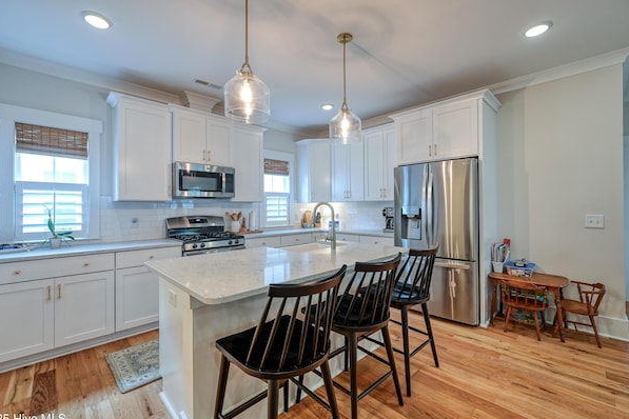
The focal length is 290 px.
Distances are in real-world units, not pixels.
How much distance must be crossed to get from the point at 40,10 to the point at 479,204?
4.10 metres

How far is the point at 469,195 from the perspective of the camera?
3.07 metres

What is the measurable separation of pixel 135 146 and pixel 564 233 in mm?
4702

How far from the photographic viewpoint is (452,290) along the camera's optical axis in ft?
10.5

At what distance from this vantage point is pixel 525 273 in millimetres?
3059

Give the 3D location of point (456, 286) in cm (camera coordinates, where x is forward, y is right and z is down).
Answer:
(317, 154, 85)

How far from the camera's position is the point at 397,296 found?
7.11 ft

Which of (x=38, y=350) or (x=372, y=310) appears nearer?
(x=372, y=310)

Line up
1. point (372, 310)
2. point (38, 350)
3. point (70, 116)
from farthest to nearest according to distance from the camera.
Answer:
point (70, 116) → point (38, 350) → point (372, 310)

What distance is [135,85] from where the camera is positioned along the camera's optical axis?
11.0ft

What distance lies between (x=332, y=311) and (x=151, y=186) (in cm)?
279

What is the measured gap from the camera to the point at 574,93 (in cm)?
307

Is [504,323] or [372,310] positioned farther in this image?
[504,323]

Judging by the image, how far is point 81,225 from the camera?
3.05 meters

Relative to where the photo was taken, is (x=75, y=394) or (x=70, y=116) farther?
(x=70, y=116)

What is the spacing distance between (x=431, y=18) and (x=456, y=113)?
4.06 feet

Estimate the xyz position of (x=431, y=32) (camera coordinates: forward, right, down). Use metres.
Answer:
(2.43, 0.96, -1.45)

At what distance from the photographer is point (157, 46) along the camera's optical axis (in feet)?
8.48

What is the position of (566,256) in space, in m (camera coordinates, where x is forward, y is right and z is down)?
(3.12, 2.66, 0.50)

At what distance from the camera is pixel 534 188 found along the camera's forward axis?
3.30 metres

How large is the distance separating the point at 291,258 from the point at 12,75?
3191 millimetres

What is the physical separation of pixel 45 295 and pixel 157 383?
50.5 inches

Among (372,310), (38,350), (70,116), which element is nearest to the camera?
(372,310)
